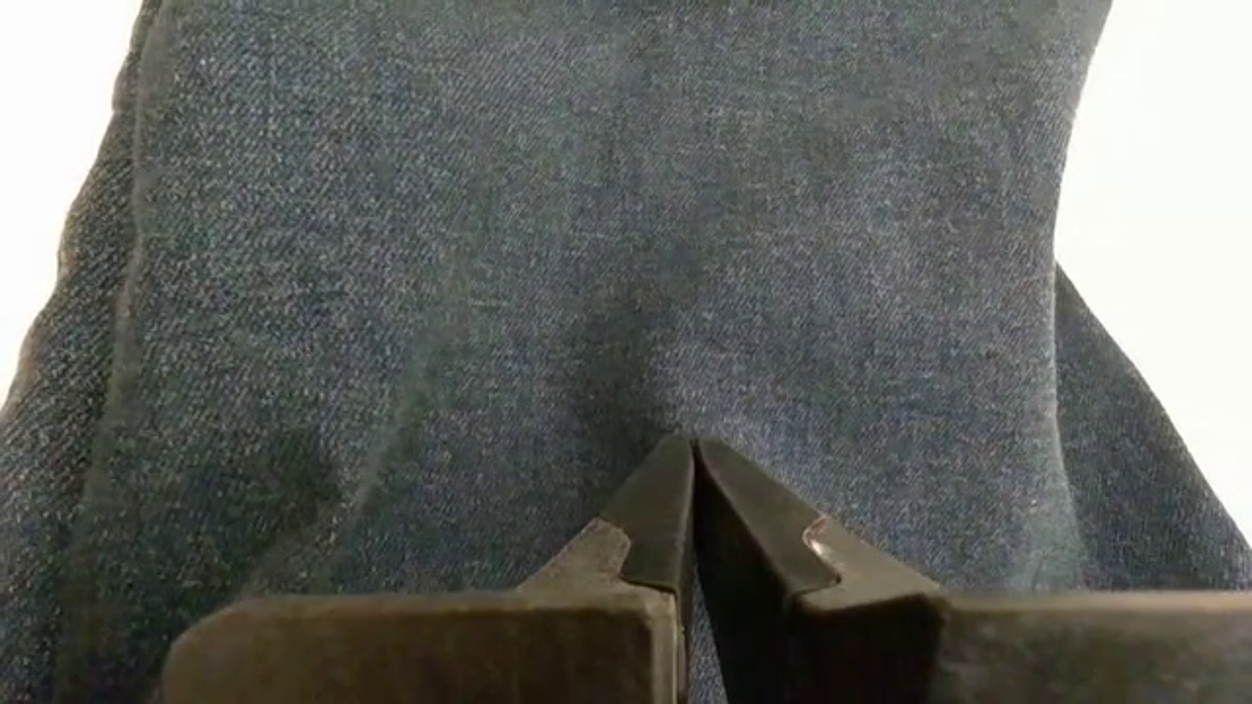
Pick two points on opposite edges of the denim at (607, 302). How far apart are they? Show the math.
Physical size: about 19.0 cm
Opposite edges: (23, 363), (1052, 257)
Size in pixels = sqrt((1052 - 23)^2 + (363 - 257)^2) = 1034 px
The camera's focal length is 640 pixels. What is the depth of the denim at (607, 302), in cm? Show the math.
Depth = focal length * physical size / size in pixels = 640 * 19.0 / 1034 = 11.8 cm
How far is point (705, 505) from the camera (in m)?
0.09
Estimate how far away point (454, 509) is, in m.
0.10
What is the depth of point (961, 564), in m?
0.12
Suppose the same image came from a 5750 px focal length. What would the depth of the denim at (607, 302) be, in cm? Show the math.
Depth = focal length * physical size / size in pixels = 5750 * 19.0 / 1034 = 105.7 cm
